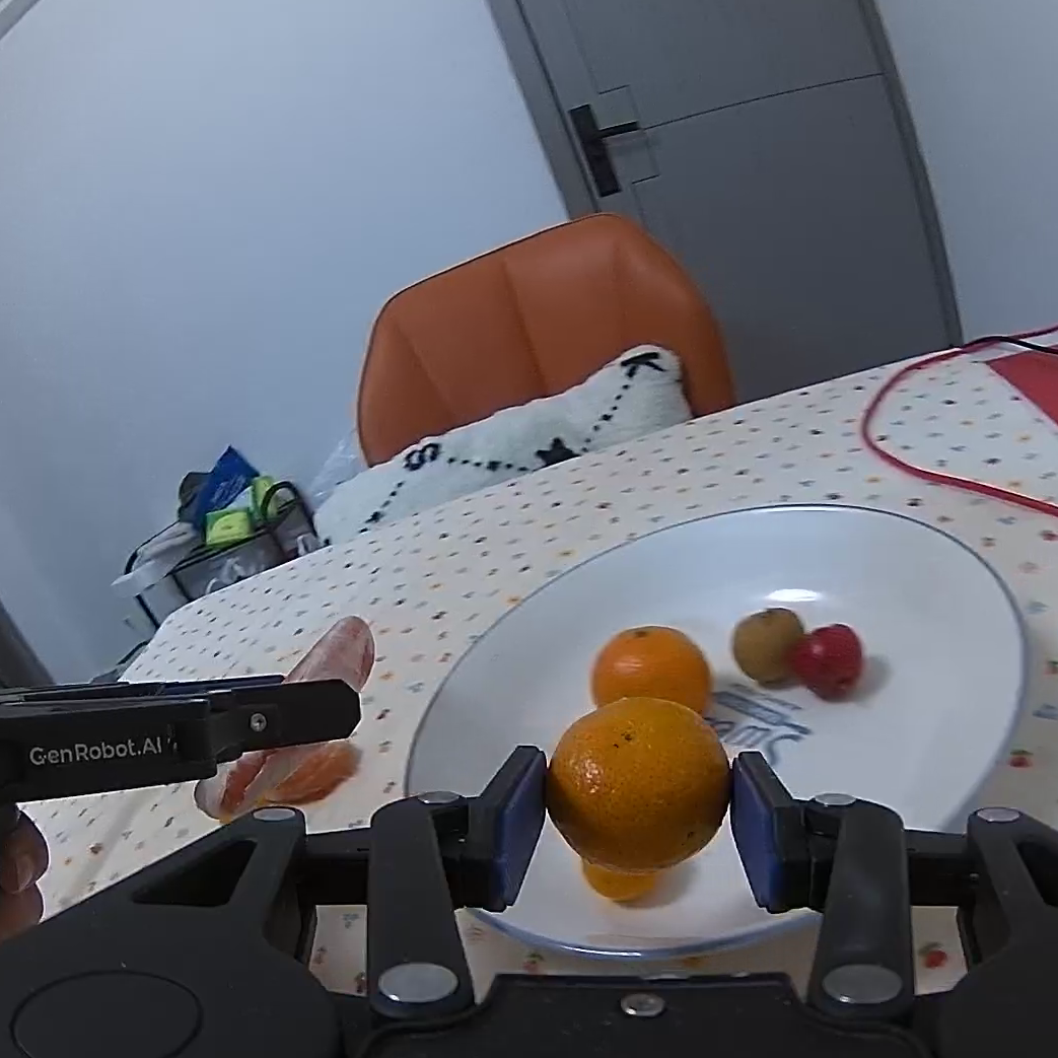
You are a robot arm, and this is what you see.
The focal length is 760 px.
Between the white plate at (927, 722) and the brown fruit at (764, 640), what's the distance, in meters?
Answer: 0.068 meters.
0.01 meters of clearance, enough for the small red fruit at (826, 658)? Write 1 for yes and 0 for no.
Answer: 0
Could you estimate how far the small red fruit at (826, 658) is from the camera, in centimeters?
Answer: 25.2 centimeters.
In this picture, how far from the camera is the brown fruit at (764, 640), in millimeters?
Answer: 269 millimeters.
